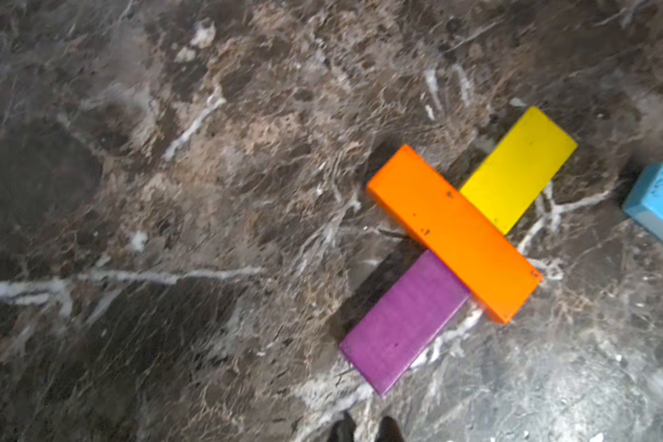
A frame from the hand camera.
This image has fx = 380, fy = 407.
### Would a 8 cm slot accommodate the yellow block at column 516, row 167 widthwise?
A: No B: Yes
B

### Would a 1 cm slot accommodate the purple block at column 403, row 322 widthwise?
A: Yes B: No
B

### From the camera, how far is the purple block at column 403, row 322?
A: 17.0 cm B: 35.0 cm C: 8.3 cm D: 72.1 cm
A

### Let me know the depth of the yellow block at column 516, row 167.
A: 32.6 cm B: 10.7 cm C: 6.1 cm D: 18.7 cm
D

